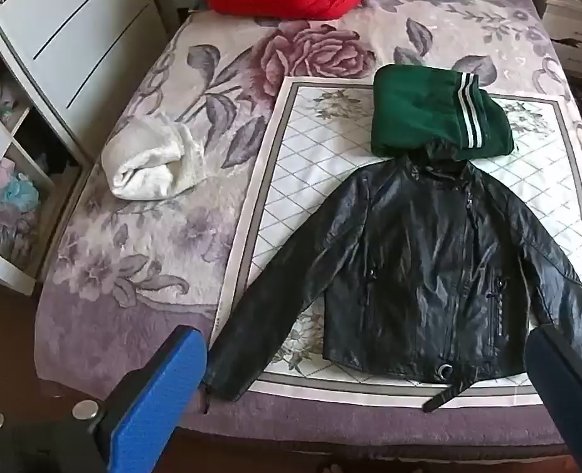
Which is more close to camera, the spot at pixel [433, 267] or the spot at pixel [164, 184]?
The spot at pixel [433, 267].

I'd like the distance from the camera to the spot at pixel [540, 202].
28.8 inches.

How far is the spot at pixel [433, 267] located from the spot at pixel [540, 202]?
12.2 inches.

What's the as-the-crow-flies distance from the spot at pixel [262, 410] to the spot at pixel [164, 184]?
22.4 inches.

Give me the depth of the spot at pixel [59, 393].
29.8 inches.

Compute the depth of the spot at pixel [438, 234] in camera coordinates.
29.2 inches.

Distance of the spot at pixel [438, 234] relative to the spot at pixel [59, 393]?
37.4 inches.

